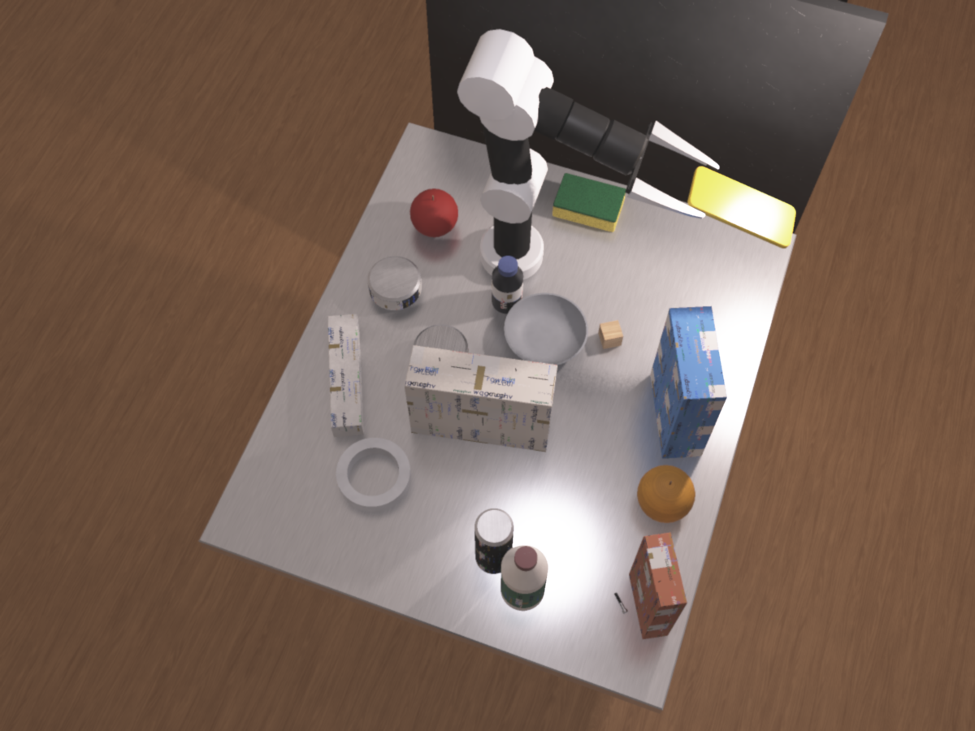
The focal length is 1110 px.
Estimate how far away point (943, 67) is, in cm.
319.4
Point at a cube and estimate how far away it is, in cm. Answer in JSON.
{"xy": [610, 334], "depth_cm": 172.2}
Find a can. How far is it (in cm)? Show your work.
Position in the image: (394, 283)
Opposite edges: (368, 283), (421, 283)
Apparent span = 421 - 368 = 53 px
Real span ≈ 8.4 cm
Distance = focal length * real span / apparent span = 1110 * 8.4 / 53 = 175.9 cm
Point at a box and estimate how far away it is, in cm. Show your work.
Position in the image: (480, 398)
Opposite edges: (405, 387), (550, 408)
Apparent span = sqrt((550 - 405)^2 + (408 - 387)^2) = 147 px
Real span ≈ 20.3 cm
Distance = focal length * real span / apparent span = 1110 * 20.3 / 147 = 153.3 cm
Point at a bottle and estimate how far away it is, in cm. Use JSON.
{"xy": [506, 284], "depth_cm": 170.1}
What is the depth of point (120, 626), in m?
2.45
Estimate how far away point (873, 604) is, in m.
2.47
